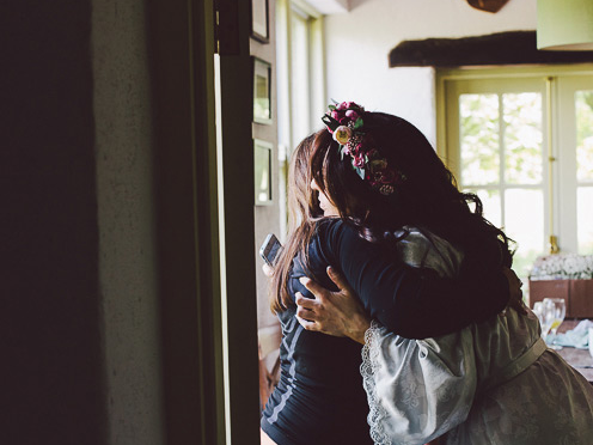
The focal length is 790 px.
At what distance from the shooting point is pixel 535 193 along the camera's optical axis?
5335mm

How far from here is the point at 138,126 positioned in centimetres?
94

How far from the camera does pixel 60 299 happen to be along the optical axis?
35.0 inches

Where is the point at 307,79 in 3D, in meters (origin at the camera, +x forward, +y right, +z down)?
(5.33, 0.08, -0.96)

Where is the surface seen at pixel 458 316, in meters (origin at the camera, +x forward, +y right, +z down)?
(1.35, 0.28, 0.16)

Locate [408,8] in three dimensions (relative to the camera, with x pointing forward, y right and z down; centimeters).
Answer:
(530, 75, -142)

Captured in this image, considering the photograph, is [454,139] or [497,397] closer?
[497,397]

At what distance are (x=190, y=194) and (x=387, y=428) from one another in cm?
64

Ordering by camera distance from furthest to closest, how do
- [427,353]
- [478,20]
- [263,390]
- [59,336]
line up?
1. [478,20]
2. [263,390]
3. [427,353]
4. [59,336]

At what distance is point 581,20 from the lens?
2978mm

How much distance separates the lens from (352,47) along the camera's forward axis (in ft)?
17.6

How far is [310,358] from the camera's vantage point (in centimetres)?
151

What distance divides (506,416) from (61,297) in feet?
2.77

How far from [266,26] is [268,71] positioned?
0.74ft

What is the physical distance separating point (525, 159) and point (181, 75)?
471 centimetres

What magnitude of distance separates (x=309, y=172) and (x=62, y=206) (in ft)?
2.40

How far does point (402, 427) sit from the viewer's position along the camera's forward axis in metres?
1.38

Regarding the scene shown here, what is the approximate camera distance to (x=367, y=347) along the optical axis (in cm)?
141

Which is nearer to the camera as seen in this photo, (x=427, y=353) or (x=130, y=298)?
(x=130, y=298)

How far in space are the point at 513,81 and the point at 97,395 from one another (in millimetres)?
4907

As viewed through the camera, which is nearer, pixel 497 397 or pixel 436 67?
pixel 497 397

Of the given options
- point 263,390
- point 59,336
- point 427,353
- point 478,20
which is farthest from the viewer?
point 478,20

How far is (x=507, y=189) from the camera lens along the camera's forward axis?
17.7 ft
